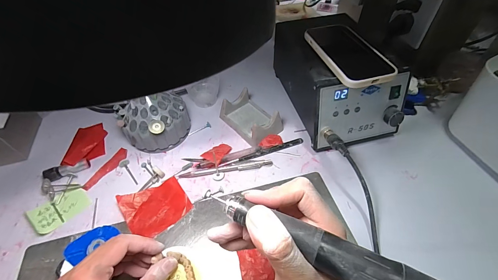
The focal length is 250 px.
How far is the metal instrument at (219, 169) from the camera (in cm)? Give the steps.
Edges: (178, 177), (273, 162)
Physical size ≈ 14.5 cm
Apparent size = sqrt((273 - 178)^2 + (177 - 162)^2) = 96 px
Distance from the camera = focal length * physical size / apparent size = 250 * 14.5 / 96 = 37.8 cm
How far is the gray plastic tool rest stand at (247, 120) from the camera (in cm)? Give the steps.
Edges: (224, 99), (265, 136)
Physical size ≈ 9.6 cm
Apparent size = sqrt((265 - 224)^2 + (136 - 99)^2) = 55 px
Distance from the camera = focal length * physical size / apparent size = 250 * 9.6 / 55 = 43.6 cm
